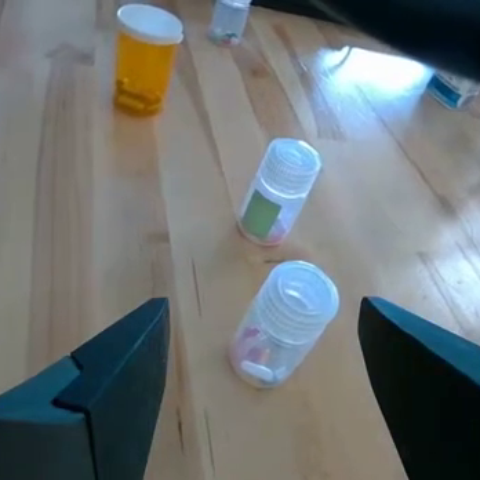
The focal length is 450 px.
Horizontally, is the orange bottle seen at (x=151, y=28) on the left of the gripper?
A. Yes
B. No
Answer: A. Yes
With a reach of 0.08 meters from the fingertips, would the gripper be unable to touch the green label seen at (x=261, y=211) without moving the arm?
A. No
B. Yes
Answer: B. Yes
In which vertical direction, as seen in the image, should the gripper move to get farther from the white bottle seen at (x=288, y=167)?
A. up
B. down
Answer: B. down
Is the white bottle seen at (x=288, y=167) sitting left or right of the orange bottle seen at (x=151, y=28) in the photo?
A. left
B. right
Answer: B. right
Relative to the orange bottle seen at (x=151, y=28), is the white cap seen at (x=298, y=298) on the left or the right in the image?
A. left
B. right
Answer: B. right
